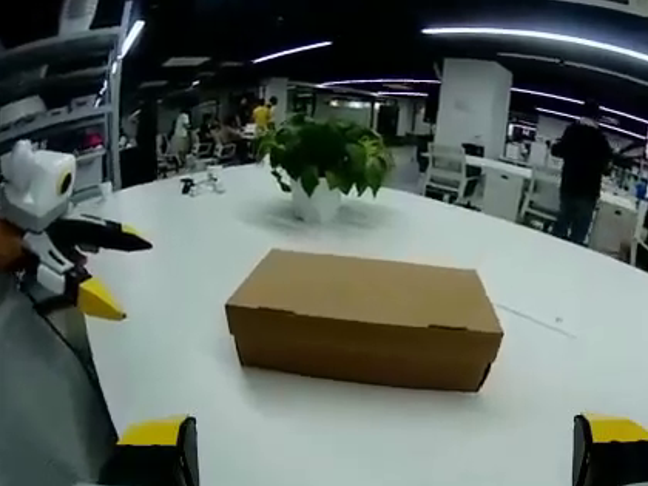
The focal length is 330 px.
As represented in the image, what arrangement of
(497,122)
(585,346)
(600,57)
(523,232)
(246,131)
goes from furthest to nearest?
(246,131)
(497,122)
(600,57)
(523,232)
(585,346)

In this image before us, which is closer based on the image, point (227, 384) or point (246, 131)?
point (227, 384)

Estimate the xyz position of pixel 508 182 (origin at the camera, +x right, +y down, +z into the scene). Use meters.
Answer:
(1.749, -0.631, 2.757)

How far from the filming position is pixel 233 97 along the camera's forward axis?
20.037ft

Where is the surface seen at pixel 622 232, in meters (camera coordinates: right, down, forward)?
(2.509, -0.181, 1.913)

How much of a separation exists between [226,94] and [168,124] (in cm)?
128.5

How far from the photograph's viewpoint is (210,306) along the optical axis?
50.3 cm

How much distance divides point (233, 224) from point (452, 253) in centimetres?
58.4

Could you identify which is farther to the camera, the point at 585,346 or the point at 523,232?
the point at 523,232

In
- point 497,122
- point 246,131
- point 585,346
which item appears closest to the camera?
point 585,346

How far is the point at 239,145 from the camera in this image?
19.062 feet

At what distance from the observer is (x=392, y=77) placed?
551.0 cm

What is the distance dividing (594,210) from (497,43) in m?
3.436

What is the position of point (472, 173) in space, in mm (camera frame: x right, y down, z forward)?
(1570, -787, 3199)

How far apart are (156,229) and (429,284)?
2.632 ft

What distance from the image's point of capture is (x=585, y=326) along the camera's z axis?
42.1cm

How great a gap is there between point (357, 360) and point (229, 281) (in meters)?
0.330

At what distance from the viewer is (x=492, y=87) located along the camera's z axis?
456.7 centimetres

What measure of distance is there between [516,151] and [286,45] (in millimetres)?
4617

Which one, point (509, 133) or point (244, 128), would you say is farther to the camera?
point (244, 128)

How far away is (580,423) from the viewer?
0.069 m

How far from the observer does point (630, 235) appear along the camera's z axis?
6.093 ft

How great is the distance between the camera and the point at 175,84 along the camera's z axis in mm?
5562
